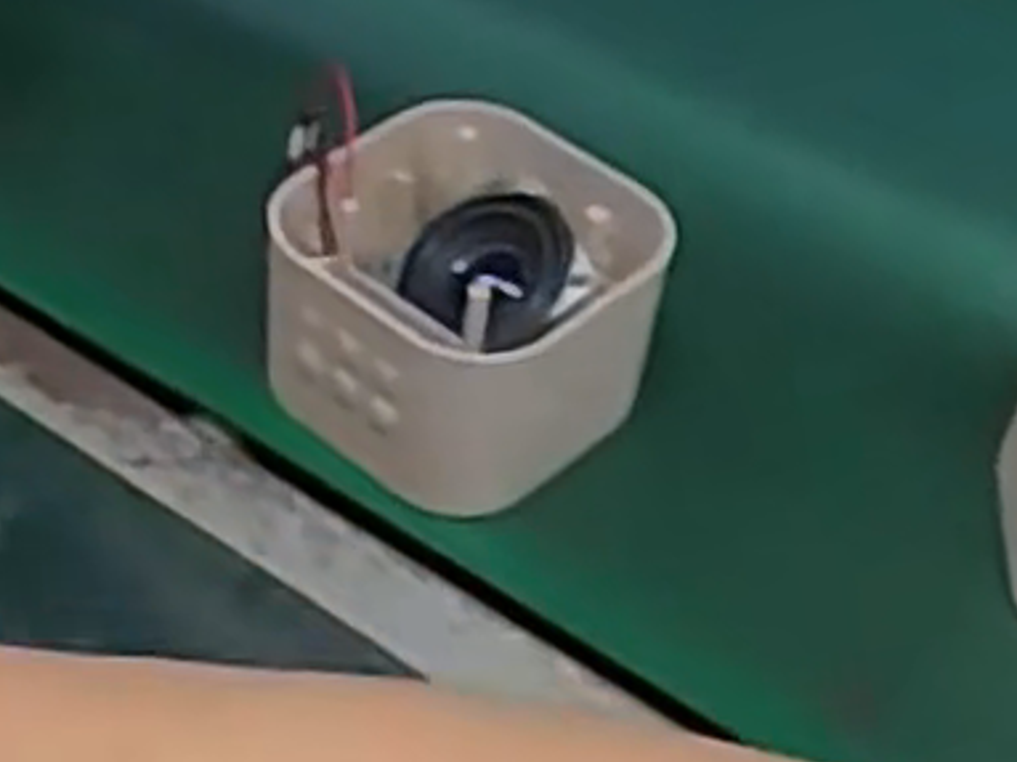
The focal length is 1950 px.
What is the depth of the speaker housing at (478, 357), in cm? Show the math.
Edge pixels: (470, 99), (470, 520)
Actual span ~ 11.3 cm
Span in the image = 520 - 99 = 421 px
Depth = focal length * actual span / span in the image = 1950 * 11.3 / 421 = 52.3 cm
